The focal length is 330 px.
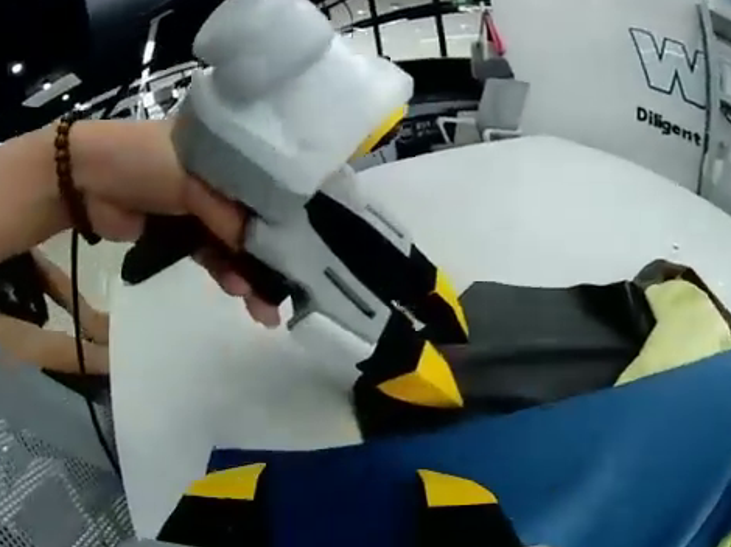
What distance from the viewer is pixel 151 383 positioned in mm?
196

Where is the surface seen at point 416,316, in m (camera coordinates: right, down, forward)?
(0.031, 0.025, 0.197)

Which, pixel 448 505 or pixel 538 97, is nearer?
pixel 448 505

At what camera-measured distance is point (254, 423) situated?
16.5 centimetres

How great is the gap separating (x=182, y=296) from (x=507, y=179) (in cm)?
48.5

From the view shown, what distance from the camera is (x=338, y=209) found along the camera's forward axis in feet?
0.517

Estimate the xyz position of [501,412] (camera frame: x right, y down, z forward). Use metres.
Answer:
(0.074, 0.071, 0.153)

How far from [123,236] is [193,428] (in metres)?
0.120

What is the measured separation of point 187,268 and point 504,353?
0.332 metres

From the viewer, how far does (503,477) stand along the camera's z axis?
109 millimetres

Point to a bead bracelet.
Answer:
[66, 174]

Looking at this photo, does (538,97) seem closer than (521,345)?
No

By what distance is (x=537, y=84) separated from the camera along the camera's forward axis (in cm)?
202.6

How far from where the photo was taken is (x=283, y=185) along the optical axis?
101 mm

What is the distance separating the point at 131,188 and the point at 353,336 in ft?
0.355

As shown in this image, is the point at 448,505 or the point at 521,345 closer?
the point at 448,505

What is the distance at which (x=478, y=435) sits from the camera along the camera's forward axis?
0.129 metres

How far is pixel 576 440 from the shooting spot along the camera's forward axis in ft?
0.381
